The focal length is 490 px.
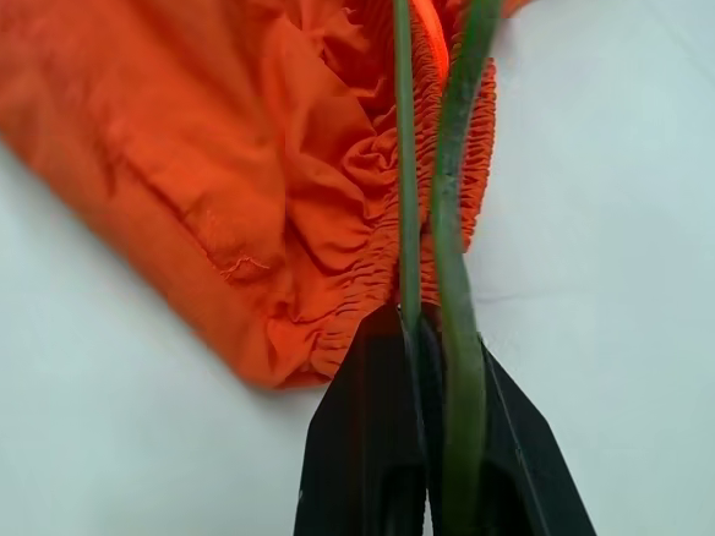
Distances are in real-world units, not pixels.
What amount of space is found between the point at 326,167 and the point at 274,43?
0.05 meters

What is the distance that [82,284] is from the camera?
0.427 ft

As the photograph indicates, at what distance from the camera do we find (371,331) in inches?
3.07

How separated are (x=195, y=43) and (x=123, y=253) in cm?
7.1

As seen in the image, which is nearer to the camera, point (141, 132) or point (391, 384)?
point (391, 384)

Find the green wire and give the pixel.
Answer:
(454, 224)

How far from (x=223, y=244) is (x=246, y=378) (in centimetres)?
3.6

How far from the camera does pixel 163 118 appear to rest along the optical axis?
14.2cm

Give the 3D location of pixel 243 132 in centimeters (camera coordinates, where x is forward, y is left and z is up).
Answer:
(14.5, 3.4, 4.0)

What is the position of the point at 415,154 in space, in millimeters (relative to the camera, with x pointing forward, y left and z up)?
(92, -11, 21)

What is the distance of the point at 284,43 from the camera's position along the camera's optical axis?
154mm

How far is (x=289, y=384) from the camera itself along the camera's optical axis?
0.12 meters

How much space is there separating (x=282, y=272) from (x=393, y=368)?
2.60 inches

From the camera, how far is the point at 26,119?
5.10 inches

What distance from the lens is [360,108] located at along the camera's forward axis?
14.6cm

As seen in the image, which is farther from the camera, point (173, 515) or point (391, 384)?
point (173, 515)

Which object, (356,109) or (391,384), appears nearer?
(391,384)

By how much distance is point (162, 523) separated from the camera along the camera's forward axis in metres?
0.12
